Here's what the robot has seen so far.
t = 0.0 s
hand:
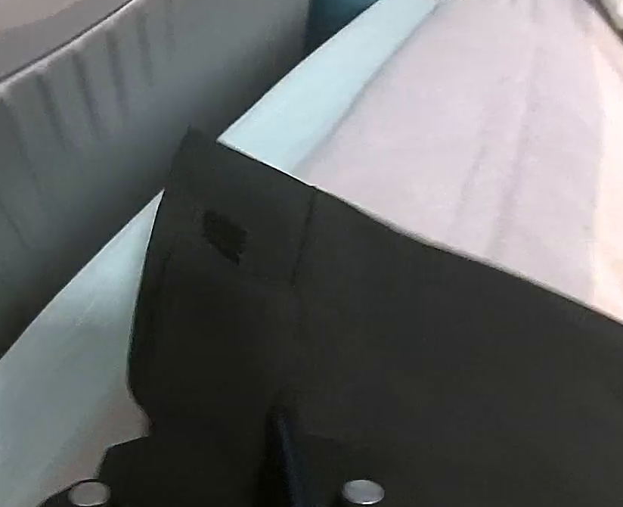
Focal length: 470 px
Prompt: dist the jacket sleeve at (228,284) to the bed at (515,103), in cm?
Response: 23.8 cm

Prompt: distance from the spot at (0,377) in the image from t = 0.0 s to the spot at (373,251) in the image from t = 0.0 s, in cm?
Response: 15.6 cm

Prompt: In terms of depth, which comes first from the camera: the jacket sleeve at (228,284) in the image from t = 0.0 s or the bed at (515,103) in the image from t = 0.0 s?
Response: The jacket sleeve

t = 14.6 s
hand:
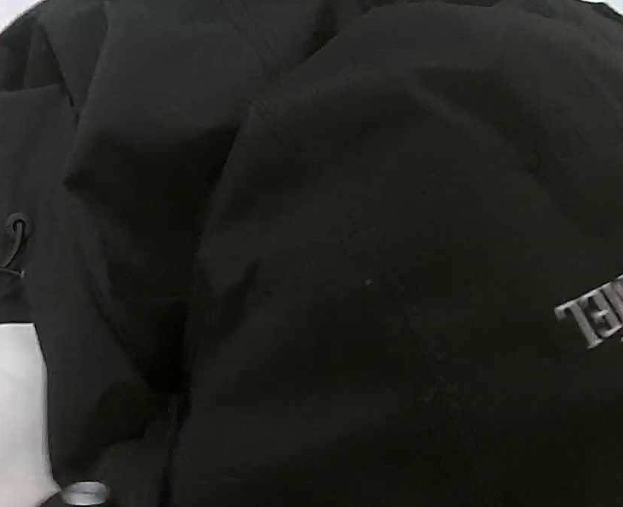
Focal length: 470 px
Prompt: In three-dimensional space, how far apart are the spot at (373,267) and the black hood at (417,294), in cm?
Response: 0.8 cm

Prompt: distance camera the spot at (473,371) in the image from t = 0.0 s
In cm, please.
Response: 16.3 cm

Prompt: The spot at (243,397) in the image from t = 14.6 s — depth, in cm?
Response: 7.2 cm

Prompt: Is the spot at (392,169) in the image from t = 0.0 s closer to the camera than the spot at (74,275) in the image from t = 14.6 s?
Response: No

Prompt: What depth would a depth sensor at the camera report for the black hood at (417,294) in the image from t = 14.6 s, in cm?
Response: 6.7 cm

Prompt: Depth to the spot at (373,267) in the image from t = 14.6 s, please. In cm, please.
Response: 7.0 cm

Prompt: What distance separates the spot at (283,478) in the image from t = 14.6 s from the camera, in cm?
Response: 6.2 cm

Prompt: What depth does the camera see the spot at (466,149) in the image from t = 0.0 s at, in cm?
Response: 24.3 cm

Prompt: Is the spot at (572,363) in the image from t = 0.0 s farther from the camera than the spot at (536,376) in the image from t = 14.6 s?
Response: Yes

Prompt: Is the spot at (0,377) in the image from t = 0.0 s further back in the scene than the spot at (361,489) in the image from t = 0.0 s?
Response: Yes

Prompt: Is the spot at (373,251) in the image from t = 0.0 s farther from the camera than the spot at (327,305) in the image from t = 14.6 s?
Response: Yes

